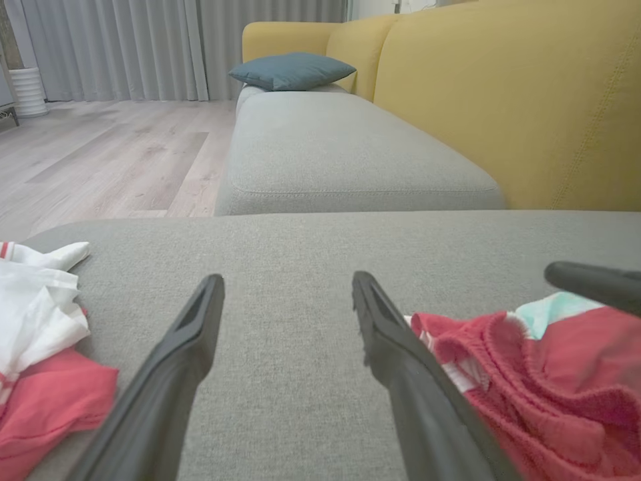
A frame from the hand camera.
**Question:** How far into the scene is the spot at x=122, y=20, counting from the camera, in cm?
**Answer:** 294.8 centimetres

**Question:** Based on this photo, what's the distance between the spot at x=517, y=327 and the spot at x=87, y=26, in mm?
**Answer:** 4170 millimetres

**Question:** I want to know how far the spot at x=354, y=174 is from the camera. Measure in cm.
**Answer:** 62.8 centimetres

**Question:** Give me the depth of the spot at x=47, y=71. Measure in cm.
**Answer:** 301.0 centimetres

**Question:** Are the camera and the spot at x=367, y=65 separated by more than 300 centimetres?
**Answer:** no

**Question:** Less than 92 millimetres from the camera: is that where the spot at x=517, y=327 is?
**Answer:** no

